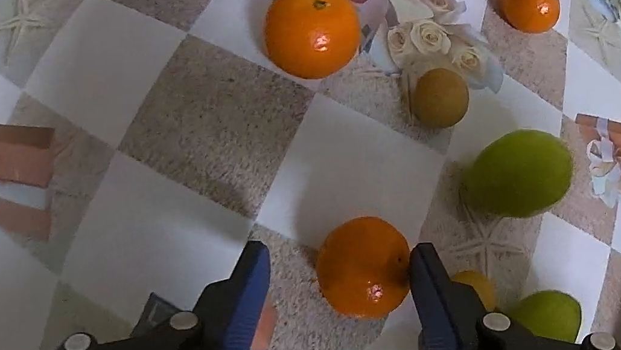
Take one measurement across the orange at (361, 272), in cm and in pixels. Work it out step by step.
Physical size ≈ 3.6 cm
Edge pixels: (360, 318), (363, 215)
Size in the image = √((363 − 360)² + (318 − 215)²) = 103 px
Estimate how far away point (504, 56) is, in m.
0.188
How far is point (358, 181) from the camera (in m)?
0.155
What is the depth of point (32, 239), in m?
0.116
